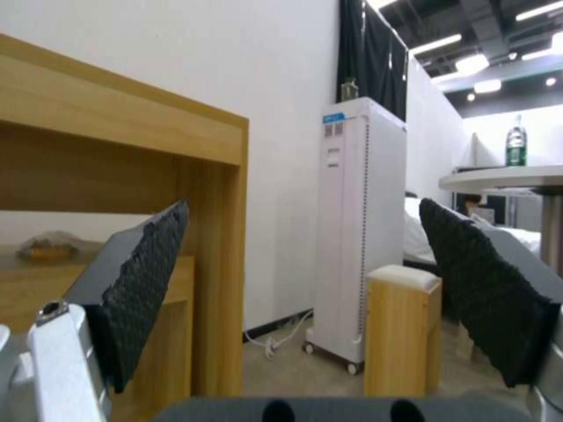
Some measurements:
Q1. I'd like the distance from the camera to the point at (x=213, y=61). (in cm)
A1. 152.5cm.

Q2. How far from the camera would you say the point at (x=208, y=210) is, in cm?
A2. 87.1cm.

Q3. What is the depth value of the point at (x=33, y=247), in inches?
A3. 25.6in.

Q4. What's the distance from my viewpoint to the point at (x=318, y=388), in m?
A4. 1.305m.

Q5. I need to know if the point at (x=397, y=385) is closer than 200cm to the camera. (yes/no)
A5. Yes.

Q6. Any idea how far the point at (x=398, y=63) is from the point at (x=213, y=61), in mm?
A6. 2472mm.

